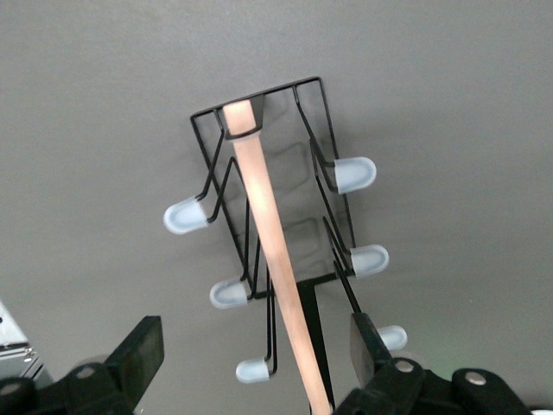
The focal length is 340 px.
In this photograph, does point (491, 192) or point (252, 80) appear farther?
point (491, 192)

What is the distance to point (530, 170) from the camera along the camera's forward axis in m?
0.362

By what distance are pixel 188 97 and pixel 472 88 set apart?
0.911ft

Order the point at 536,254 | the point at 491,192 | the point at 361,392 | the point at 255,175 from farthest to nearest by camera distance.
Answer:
the point at 536,254 > the point at 491,192 > the point at 255,175 > the point at 361,392

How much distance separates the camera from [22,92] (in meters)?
0.317

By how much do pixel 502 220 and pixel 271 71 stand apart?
0.309m

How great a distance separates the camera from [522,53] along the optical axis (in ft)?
1.035

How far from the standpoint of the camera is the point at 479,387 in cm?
9.3

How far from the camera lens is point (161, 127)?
1.092 ft

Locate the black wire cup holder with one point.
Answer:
[311, 304]

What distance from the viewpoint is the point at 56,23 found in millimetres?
295

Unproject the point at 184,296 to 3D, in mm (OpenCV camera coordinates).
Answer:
(-117, 106, 413)

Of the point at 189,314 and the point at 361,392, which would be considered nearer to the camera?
the point at 361,392

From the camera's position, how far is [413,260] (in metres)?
0.402

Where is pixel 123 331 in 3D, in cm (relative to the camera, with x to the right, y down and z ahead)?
(-20.1, 15.6, 43.1)

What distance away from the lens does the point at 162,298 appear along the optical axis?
16.25 inches

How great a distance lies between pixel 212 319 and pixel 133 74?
0.295m
